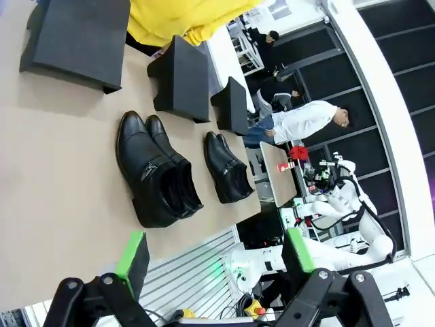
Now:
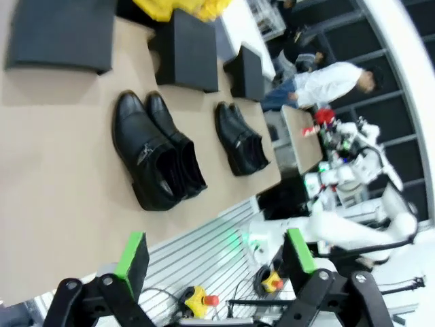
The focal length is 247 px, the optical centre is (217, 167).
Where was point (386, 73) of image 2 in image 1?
[360, 110]
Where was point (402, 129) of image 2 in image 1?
[376, 163]
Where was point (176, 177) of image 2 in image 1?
[176, 195]
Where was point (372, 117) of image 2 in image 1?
[346, 153]
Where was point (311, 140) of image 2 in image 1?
[286, 176]
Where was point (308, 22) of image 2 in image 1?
[286, 61]
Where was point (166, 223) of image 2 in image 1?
[162, 242]
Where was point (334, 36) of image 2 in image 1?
[310, 75]
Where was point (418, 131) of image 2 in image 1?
[391, 165]
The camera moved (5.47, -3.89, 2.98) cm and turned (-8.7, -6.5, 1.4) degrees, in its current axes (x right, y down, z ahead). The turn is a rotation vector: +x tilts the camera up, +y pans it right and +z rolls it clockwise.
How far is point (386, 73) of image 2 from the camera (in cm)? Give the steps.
In image 1: (360, 110)
Lens distortion: too large to triangulate
Estimated depth ≈ 333.5 cm
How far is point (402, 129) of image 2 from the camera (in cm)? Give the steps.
In image 1: (376, 163)
Lens distortion: too large to triangulate
Estimated depth ≈ 333.2 cm
